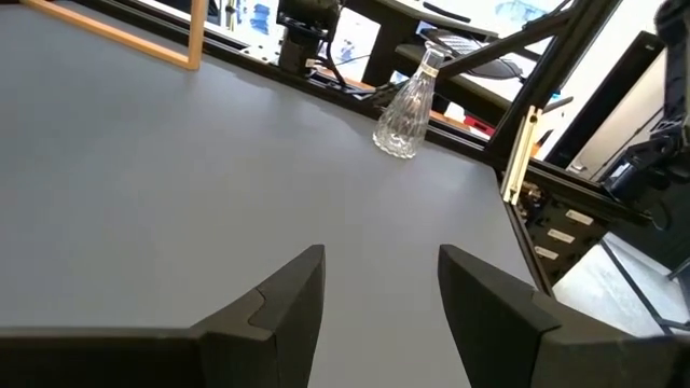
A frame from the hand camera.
Depth order question: does the surface at (388,148) come after the surface at (560,305) going away from the camera? Write 1 for yes and 0 for no. 1
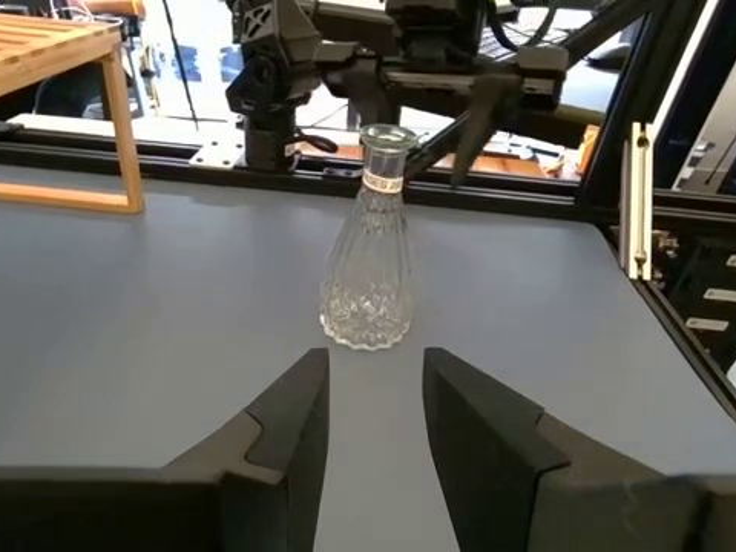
Depth order question: does the surface at (279,499) come after the surface at (279,273) going away from the camera? Write 1 for yes and 0 for no. 0
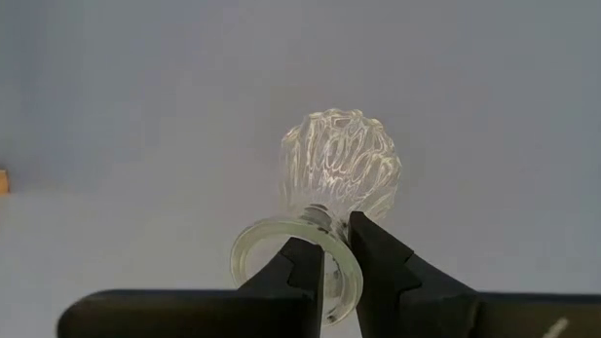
Depth order question: does the surface at (94,159) come after the surface at (486,203) going away from the camera? Write 1 for yes and 0 for no. 1
